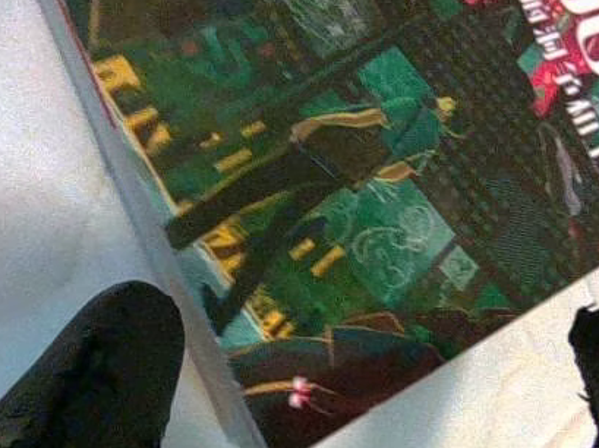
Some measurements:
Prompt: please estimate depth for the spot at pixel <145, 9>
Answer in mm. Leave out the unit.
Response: 110

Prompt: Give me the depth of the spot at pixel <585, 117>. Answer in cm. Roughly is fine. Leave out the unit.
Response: 15

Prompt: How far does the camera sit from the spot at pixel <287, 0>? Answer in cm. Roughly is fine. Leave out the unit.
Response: 12

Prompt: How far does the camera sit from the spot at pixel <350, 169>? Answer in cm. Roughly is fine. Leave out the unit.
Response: 12

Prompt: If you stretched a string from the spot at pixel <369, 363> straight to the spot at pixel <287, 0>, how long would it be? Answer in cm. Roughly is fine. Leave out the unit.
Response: 7

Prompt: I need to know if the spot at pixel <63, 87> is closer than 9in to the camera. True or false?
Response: True.

